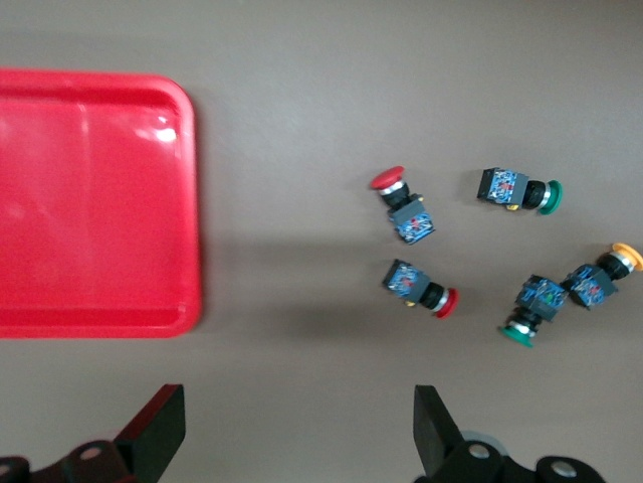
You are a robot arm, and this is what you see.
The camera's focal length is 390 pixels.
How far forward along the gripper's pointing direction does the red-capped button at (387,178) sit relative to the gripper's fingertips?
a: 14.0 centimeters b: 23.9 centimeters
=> b
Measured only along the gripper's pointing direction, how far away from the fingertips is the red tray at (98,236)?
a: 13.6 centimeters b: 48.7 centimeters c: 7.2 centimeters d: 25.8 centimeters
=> d
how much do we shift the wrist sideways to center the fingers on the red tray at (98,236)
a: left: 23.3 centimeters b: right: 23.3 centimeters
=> a
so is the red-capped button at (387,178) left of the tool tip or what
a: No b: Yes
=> a
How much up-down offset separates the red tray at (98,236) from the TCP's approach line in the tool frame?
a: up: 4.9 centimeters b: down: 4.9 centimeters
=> a
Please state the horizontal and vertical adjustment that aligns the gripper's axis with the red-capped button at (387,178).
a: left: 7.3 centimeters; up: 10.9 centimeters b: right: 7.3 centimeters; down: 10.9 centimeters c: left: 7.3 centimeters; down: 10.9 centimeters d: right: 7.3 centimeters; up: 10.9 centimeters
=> d
